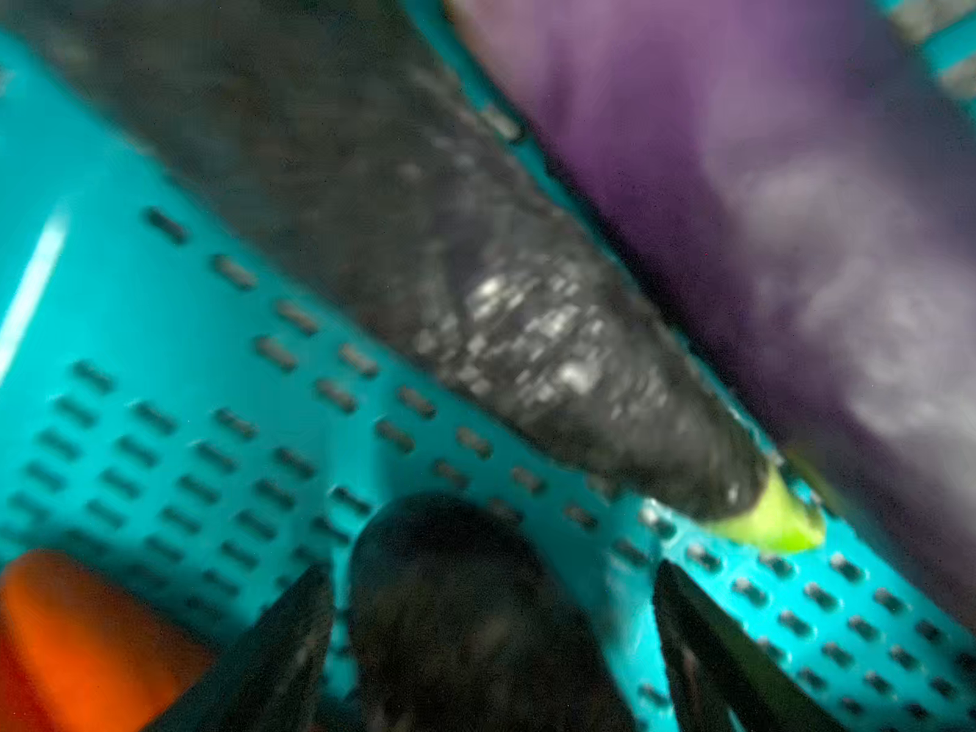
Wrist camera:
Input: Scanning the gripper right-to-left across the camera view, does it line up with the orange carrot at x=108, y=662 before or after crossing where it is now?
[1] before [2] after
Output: [2]
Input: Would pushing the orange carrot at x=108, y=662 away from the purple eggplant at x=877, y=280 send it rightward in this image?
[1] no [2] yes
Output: [1]
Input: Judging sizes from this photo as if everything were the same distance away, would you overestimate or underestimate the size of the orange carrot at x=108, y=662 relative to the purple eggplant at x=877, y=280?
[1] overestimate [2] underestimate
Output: [2]
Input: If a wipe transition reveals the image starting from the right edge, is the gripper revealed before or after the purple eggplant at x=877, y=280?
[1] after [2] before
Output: [1]
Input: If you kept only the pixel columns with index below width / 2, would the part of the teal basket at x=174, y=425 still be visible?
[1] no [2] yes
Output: [2]
